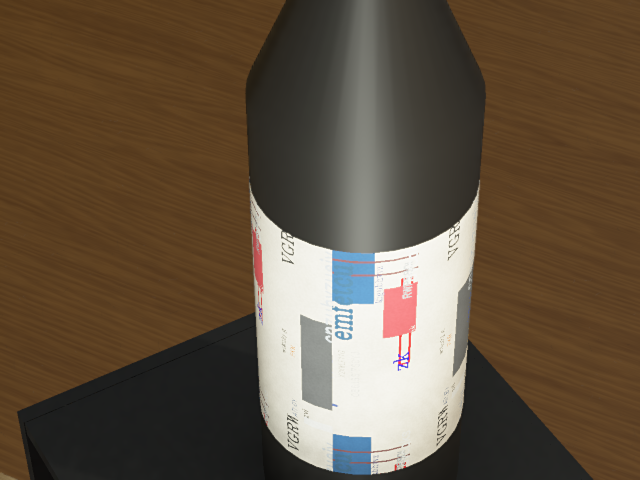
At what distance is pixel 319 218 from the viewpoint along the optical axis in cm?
53.3

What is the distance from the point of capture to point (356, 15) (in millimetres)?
498

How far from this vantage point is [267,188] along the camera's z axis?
1.777 feet

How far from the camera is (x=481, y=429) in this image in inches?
26.82

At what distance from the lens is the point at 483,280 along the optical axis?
91.45 inches

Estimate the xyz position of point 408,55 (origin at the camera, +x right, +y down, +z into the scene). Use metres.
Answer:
(0.026, -0.054, 0.505)

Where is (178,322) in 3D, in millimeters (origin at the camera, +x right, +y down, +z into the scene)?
(-187, 109, 2270)

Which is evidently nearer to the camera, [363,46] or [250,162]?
[363,46]

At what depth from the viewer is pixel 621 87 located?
8.611 feet

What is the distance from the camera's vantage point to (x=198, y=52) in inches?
106.18

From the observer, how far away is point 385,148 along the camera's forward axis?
20.17 inches

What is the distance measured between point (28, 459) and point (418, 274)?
231 millimetres

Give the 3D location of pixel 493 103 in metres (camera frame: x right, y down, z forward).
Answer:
(0.263, -0.207, 2.599)

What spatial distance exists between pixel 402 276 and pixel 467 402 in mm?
157

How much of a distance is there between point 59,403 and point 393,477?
0.500 ft

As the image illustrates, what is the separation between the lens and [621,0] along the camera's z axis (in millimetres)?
2789

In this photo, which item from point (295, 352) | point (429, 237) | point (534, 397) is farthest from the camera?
point (534, 397)

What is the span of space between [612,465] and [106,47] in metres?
1.096

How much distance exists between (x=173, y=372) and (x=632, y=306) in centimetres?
165.1

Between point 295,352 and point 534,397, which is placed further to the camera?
point 534,397

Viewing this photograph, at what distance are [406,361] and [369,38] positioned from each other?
0.416 ft

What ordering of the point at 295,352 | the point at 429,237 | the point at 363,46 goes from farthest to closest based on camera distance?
the point at 295,352 → the point at 429,237 → the point at 363,46
